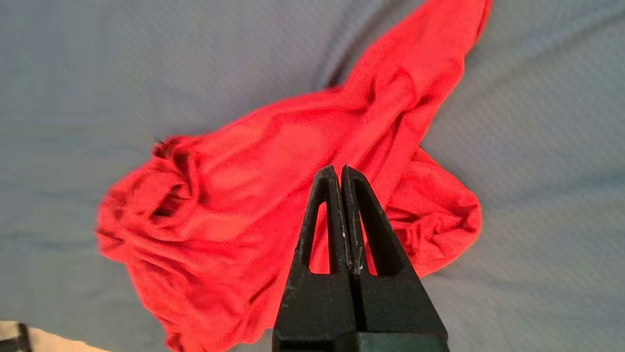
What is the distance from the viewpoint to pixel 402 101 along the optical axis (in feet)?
0.834

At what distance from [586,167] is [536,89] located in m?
0.075

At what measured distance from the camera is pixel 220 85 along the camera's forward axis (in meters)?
0.324

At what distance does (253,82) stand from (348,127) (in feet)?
0.360

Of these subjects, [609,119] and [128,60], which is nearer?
[609,119]

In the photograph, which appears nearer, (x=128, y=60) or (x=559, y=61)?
(x=559, y=61)

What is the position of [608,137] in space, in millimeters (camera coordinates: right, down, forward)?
(232, -32, 246)

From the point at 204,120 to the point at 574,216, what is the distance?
35.2cm

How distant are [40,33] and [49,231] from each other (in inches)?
9.12

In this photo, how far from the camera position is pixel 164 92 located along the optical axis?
336mm

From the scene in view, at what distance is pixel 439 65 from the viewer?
244 millimetres

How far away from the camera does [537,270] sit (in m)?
0.264

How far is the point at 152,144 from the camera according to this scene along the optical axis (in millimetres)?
352

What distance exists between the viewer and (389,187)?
10.50 inches

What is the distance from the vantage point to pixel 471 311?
0.925ft

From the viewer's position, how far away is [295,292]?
78 millimetres

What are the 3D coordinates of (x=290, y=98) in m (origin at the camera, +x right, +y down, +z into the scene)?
(-0.023, -0.080, 0.317)

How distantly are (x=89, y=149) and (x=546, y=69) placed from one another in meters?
0.467

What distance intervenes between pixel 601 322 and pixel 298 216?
10.61 inches

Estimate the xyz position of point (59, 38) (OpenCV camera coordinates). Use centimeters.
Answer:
(-28.6, -15.7, 35.2)
